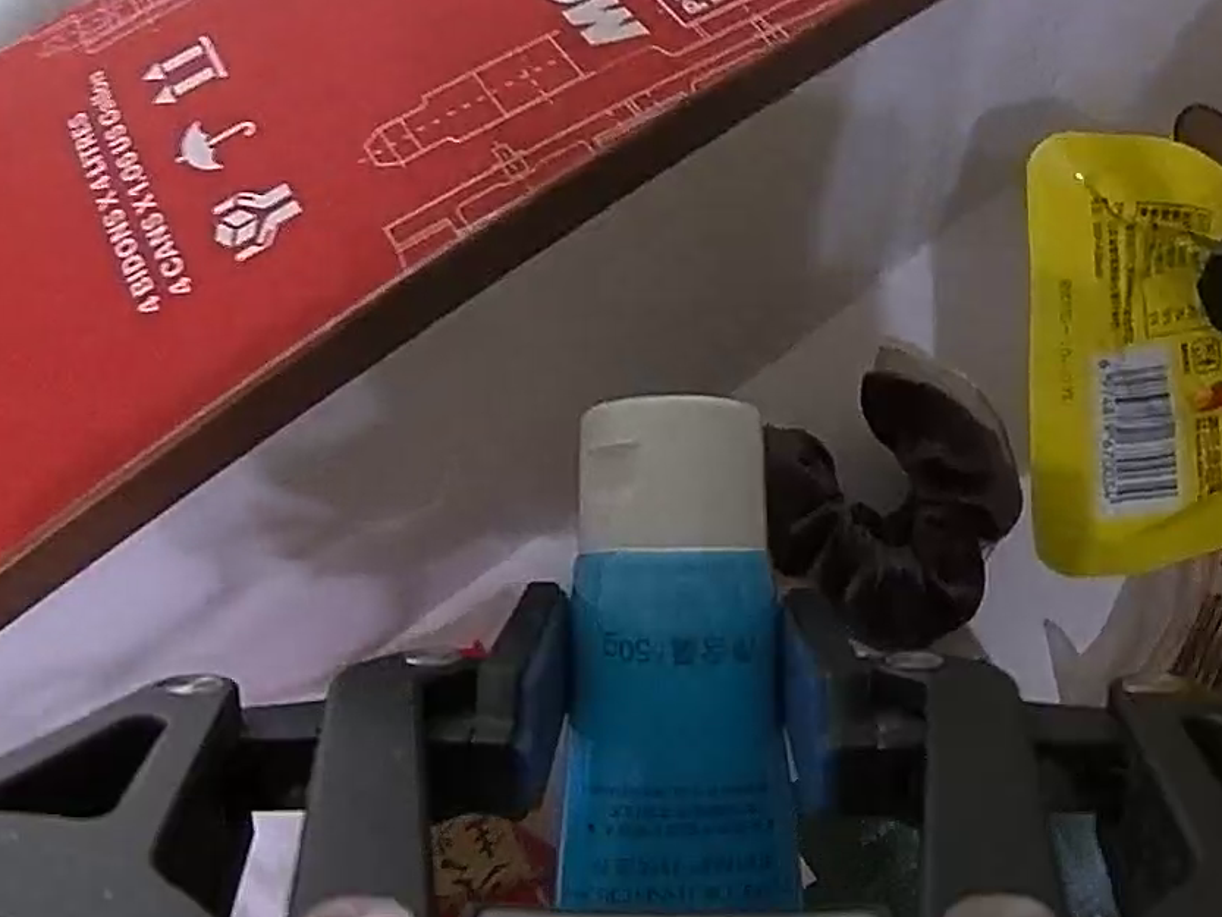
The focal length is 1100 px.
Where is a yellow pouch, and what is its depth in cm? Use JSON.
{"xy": [1177, 439], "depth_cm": 17.1}
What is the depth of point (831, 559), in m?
0.218
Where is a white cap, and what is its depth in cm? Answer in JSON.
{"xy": [671, 473], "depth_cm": 14.8}
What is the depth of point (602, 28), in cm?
33.5
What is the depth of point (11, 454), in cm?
26.3
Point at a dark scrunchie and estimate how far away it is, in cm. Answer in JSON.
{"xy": [899, 572], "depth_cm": 21.8}
